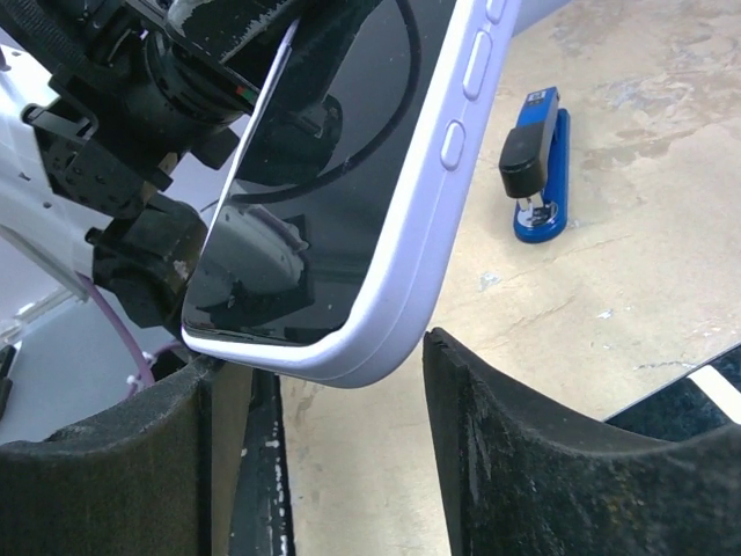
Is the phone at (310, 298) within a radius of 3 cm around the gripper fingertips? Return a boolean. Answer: false
